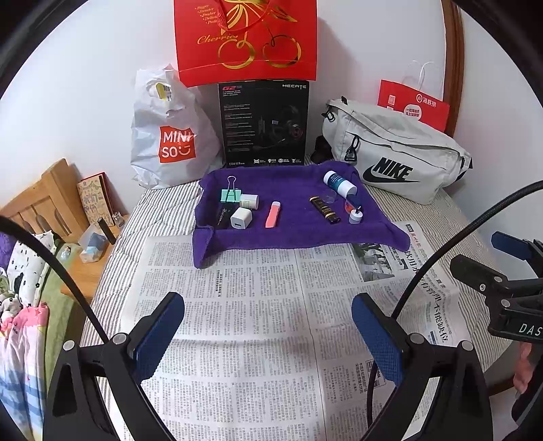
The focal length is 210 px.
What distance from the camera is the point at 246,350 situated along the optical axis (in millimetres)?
218

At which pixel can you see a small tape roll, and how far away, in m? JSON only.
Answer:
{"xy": [249, 201], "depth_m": 0.383}

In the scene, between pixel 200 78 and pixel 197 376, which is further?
pixel 200 78

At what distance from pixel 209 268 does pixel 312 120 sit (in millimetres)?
500

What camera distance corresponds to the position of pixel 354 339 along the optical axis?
0.727 feet

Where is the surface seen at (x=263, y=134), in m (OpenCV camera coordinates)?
(-0.010, -0.249, 0.469)

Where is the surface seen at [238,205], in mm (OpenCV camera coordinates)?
(-59, -60, 412)

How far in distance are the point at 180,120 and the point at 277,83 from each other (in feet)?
0.748

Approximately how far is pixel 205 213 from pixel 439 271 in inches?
17.53

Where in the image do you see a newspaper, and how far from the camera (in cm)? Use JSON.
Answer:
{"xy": [244, 322], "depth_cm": 24.6}

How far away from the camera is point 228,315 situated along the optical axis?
0.254 meters

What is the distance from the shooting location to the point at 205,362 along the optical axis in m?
0.205

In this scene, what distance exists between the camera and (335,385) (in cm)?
18.4

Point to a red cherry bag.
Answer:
(246, 37)

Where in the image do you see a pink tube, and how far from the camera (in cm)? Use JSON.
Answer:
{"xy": [272, 214], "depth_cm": 37.1}

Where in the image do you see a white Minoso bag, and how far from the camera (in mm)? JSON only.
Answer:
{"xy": [170, 136], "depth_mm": 383}

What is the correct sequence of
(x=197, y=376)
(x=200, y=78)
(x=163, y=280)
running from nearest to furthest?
(x=197, y=376) < (x=163, y=280) < (x=200, y=78)

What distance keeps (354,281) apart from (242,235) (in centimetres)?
18.3

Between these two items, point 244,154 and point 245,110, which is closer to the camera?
point 245,110

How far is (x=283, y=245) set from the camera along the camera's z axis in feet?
1.084

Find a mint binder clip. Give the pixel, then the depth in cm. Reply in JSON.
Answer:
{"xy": [231, 194], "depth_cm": 41.6}

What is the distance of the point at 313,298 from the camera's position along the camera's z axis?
271 mm

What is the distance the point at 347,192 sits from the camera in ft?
1.314
